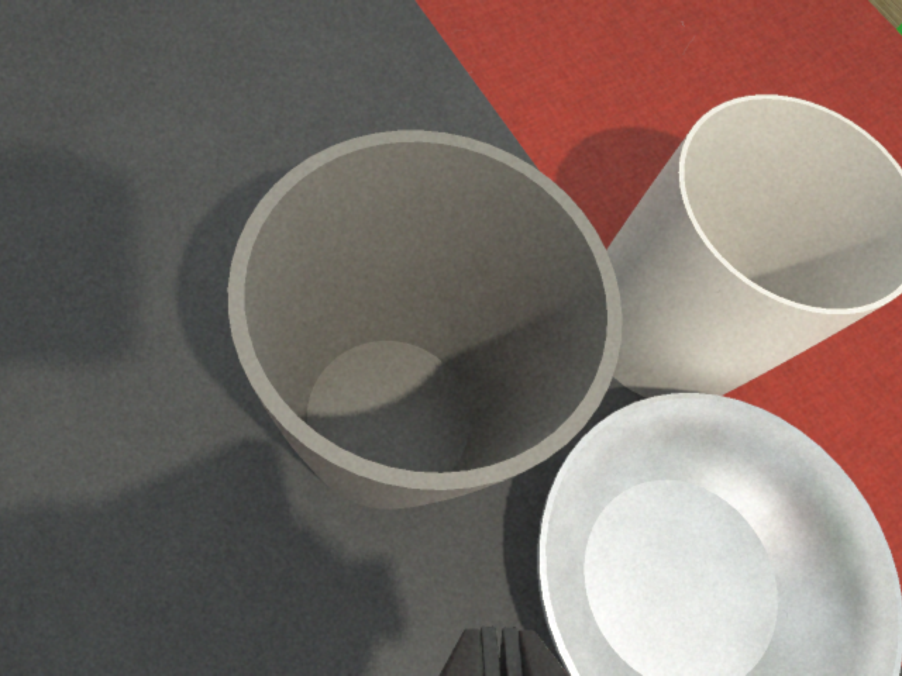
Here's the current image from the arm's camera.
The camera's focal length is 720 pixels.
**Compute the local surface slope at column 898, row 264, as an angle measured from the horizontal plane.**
90 deg

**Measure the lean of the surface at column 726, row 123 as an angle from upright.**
0 deg

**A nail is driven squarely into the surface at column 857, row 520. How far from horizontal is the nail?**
13 deg

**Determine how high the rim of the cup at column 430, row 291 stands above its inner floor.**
107 millimeters

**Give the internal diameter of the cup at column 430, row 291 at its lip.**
89 millimeters

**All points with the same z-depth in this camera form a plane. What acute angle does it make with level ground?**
25 deg

